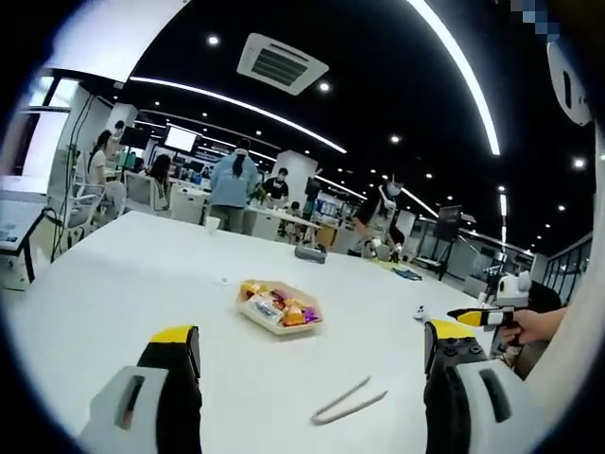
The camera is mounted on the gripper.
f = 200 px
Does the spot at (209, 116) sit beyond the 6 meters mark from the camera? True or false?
False
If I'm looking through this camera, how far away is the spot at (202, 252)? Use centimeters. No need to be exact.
64 centimeters
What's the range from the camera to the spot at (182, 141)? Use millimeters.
2171 millimeters
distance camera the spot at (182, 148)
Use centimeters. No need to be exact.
222 centimeters
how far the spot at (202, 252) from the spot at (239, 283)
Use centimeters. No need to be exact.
23 centimeters
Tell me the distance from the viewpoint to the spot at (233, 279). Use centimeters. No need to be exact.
53 centimeters
